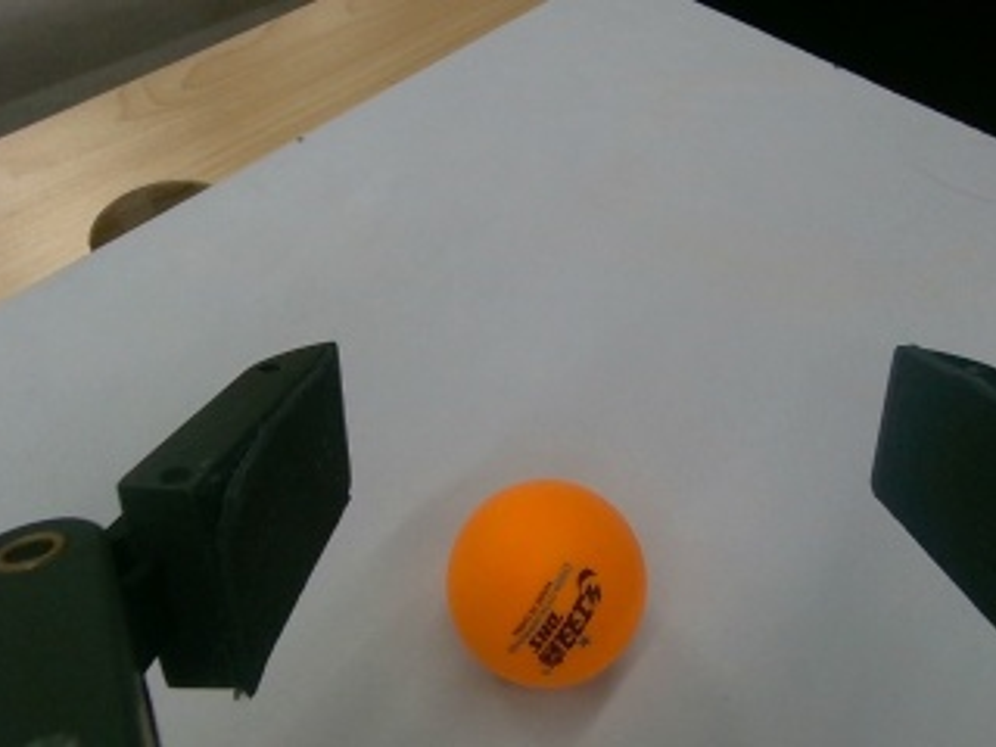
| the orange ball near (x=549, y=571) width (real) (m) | 0.037 |
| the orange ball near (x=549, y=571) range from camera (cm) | 12.1 |
